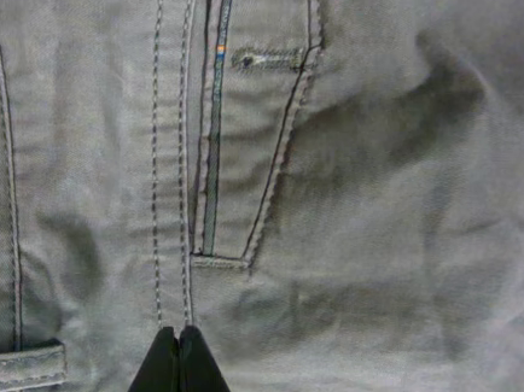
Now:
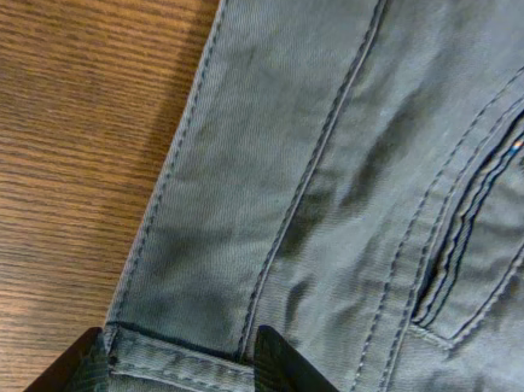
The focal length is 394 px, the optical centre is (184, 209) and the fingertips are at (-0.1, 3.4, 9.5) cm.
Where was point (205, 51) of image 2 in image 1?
out of view
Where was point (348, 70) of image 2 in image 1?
out of view
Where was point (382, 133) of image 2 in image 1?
[53, 94]
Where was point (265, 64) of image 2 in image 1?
out of view
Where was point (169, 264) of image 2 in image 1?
out of view
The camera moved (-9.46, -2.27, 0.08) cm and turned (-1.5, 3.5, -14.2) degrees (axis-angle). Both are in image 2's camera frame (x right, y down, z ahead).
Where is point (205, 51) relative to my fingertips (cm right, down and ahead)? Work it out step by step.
In image 1: out of view, so can't triangulate
Depth ≈ 10.6 cm
Right of the camera = (x - centre x) * depth / focal length = (205 - 184) * 10.6 / 394 = 0.6 cm
Down from the camera = (y - centre y) * depth / focal length = (51 - 209) * 10.6 / 394 = -4.3 cm
From the fingertips = (right, down, depth) - fingertips = (0.6, -4.3, 10.6) - (-0.1, 3.4, 9.5) = (0.7, -7.7, 1.1) cm
Between the fingers? no
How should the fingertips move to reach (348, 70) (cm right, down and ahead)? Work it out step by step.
In image 1: out of view, so can't triangulate
Depth ≈ 11.2 cm
Right of the camera = (x - centre x) * depth / focal length = (348 - 184) * 11.2 / 394 = 4.7 cm
Down from the camera = (y - centre y) * depth / focal length = (70 - 209) * 11.2 / 394 = -4.0 cm
From the fingertips = (right, down, depth) - fingertips = (4.7, -4.0, 11.2) - (-0.1, 3.4, 9.5) = (4.8, -7.4, 1.7) cm
Between the fingers? no
